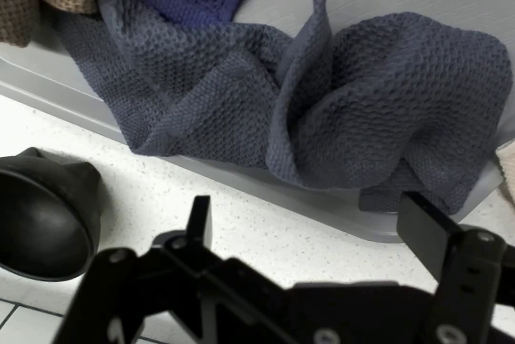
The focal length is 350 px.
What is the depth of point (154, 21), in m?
0.203
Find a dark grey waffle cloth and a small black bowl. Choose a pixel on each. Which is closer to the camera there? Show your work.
Dark grey waffle cloth: at (199, 100), depth ~ 21.2 cm
Small black bowl: at (21, 220), depth ~ 32.6 cm
Compare the depths: 21.2 < 32.6
Closer to the camera: dark grey waffle cloth
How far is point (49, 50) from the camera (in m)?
0.254
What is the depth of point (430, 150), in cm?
23.0
